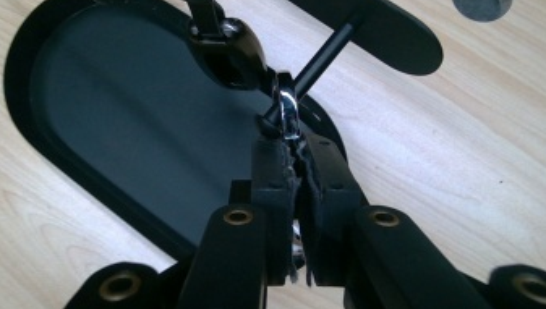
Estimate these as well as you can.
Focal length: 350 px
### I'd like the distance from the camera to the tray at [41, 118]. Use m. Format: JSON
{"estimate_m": 0.294}

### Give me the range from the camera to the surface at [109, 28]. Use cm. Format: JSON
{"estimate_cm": 30.3}

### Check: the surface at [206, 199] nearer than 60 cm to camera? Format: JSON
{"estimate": true}

